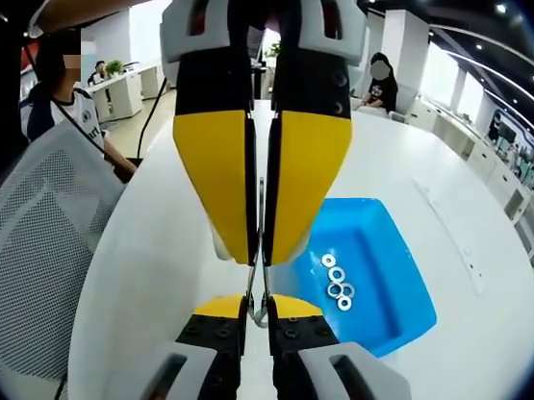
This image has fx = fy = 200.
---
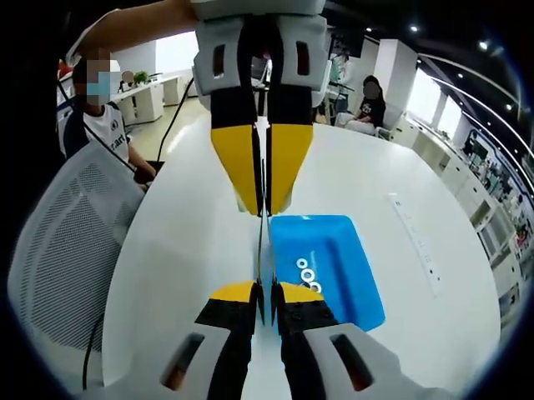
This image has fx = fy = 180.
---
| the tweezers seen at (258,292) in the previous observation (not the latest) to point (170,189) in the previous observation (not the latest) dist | 20.1 centimetres |
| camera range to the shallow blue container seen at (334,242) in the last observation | 26.6 centimetres |
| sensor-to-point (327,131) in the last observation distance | 64.0 centimetres |
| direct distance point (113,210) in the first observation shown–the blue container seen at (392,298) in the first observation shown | 40.6 centimetres |
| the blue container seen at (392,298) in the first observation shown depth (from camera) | 17.6 centimetres |
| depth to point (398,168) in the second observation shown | 52.3 centimetres |
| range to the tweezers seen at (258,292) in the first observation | 18.7 centimetres |
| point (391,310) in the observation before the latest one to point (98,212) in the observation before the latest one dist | 41.2 centimetres |
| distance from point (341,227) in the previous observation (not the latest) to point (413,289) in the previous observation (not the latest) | 12.1 centimetres |
